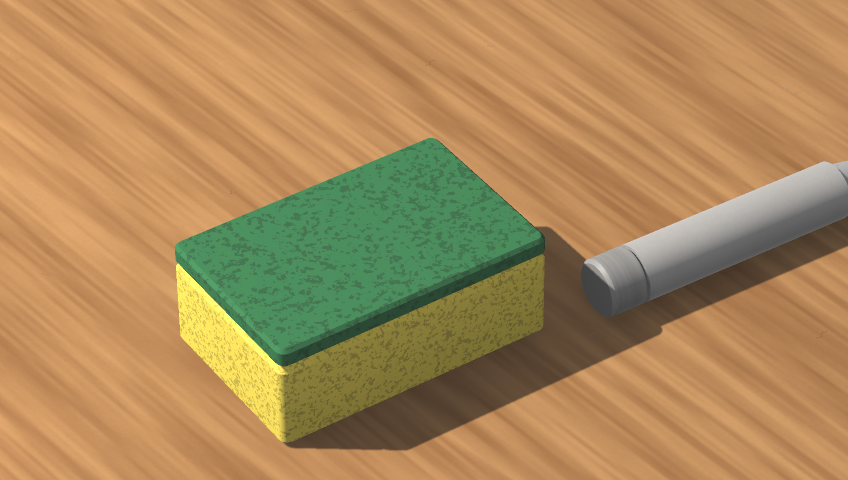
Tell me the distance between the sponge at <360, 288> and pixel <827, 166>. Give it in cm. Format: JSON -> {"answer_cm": 15.2}
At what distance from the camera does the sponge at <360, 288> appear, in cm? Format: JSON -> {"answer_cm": 96.1}
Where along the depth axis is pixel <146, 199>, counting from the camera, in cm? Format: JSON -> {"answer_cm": 104.6}
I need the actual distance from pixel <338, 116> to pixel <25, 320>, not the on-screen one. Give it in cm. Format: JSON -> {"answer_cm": 12.6}
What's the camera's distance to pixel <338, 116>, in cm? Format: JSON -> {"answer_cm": 107.6}
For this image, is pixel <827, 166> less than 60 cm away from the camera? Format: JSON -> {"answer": false}
